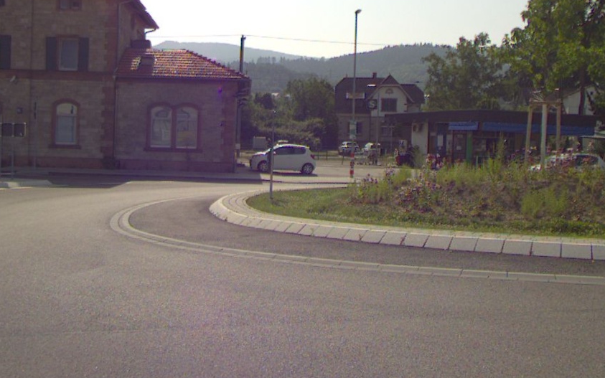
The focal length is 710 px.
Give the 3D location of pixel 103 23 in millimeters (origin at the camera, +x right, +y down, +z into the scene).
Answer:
(-9913, -7922, 33929)

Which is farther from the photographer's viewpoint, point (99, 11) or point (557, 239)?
point (99, 11)

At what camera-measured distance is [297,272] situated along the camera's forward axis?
8424mm

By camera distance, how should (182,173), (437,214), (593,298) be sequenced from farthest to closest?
(182,173)
(437,214)
(593,298)

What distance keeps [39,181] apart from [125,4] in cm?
1593

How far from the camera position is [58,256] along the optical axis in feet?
30.9

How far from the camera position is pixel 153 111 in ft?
115

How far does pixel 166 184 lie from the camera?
2468 cm

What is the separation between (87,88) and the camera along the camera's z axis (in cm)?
3410

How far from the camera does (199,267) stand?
8563 mm

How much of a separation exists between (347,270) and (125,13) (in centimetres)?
3283

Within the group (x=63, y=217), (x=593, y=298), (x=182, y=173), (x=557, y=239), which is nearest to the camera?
(x=593, y=298)

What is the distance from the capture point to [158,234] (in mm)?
11675

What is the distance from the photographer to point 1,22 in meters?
33.4

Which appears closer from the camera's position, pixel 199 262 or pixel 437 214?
pixel 199 262

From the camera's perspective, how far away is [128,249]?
982cm

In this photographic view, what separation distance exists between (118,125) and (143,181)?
32.7ft

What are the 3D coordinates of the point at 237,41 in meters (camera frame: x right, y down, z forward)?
(-5.73, -12.28, 60.76)

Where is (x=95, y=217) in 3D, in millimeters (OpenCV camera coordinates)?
(-4282, 576, 14228)

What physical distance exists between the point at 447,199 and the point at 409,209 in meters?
0.89

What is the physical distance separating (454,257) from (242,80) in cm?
2830

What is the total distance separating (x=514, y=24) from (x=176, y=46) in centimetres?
2300

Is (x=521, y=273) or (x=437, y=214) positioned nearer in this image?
(x=521, y=273)
